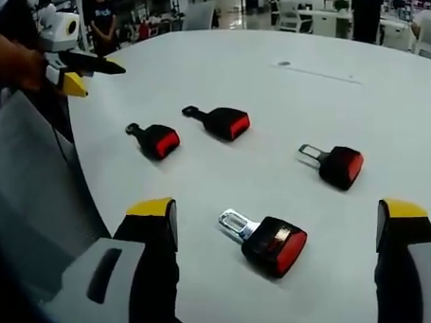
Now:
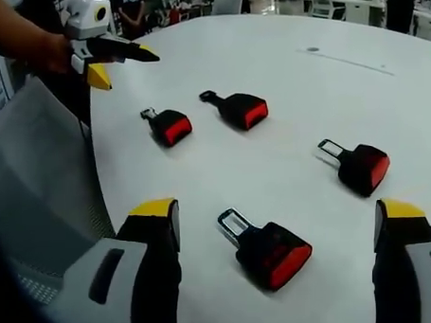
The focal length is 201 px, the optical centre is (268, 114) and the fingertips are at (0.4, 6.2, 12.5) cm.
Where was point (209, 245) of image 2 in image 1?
[213, 244]
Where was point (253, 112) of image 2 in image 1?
[237, 123]
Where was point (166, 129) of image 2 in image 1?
[156, 142]
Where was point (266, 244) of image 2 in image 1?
[266, 236]
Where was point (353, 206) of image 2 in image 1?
[335, 198]
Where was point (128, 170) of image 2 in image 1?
[121, 183]
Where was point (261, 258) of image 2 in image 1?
[264, 248]
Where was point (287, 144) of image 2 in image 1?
[270, 151]
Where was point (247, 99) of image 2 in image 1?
[230, 113]
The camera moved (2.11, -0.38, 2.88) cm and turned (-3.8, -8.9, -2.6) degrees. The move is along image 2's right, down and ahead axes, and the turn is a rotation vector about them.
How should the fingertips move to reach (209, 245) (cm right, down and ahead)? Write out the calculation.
In image 1: (213, 244)
Lens distortion: noticeable, but triangulation still works here
Corrected for the turn = (213, 244) rotated by (3.8, 8.9, 2.6) degrees = (242, 221)
Shift in x = 242 − 209 = 33 px
Pixels from centre = 242 − 268 = -26 px
Depth = (focal length × move right − pixels from centre × move ahead) ÷ shift = (201 × 2.11 − (-26) × 2.88) ÷ 33 = (424.11 − (-74.88)) ÷ 33 = 498.99 ÷ 33 = 15.1 cm
Right of the camera ≈ -5.4 cm
Down from the camera ≈ 12.1 cm
From the fingertips = (right, down, depth) − fingertips = (-5.4, 12.1, 15.1) − (0.4, 6.2, 12.5) = (-5.8, 5.9, 2.6) cm
Between the fingers? no
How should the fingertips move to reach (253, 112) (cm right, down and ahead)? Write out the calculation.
In image 1: (237, 123)
Lens distortion: small
Corrected for the turn = (237, 123) rotated by (3.8, 8.9, 2.6) degrees = (268, 109)
Shift in x = 268 − 253 = 15 px
Pixels from centre = 268 − 268 = 0 px
Depth = (focal length × move right − pixels from centre × move ahead) ÷ shift = (201 × 2.11 − 0 × 2.88) ÷ 15 = (424.11 − 0) ÷ 15 = 424.11 ÷ 15 = 28.3 cm
Right of the camera = (x − centre x) × depth ÷ focal length = (253 − 268) × 28.3 ÷ 201 = -2.1 cm
Down from the camera = (y − centre y) × depth ÷ focal length = (112 − 114) × 28.3 ÷ 201 = -0.3 cm
From the fingertips = (right, down, depth) − fingertips = (-2.1, -0.3, 28.3) − (0.4, 6.2, 12.5) = (-2.5, -6.5, 15.8) cm
Between the fingers? no
